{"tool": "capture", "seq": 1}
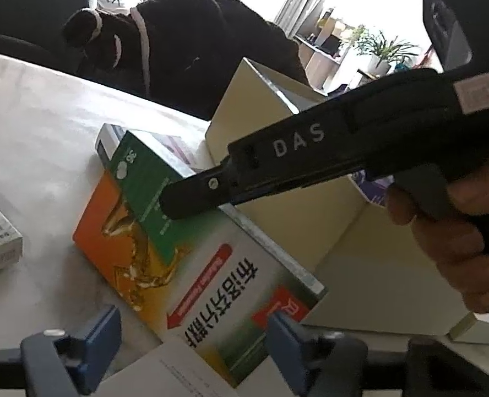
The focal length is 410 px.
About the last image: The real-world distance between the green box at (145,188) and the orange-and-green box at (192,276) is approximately 5.5 cm.
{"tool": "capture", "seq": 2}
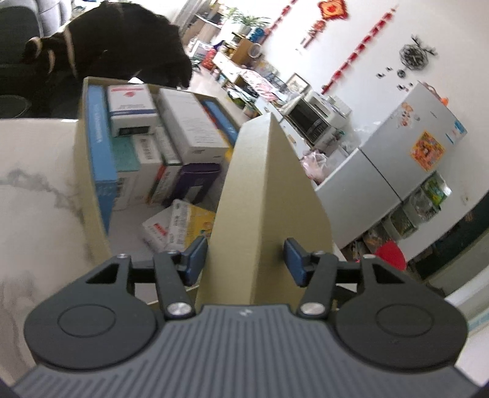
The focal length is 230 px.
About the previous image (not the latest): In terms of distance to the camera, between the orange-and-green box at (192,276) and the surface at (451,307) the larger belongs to the surface at (451,307).
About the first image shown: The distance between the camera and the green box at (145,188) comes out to 22.1 cm.
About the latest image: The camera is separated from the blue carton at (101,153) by 17.7 cm.
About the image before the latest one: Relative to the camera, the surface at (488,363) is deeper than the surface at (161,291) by 20.0 cm.
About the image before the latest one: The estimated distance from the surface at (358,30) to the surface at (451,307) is 386.5 cm.
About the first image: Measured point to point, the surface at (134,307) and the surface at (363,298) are 17.3 cm apart.
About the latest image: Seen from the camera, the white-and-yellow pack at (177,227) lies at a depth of 25.2 cm.
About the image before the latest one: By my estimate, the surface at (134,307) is 22.8 cm from the camera.
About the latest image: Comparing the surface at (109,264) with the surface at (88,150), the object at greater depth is the surface at (88,150).
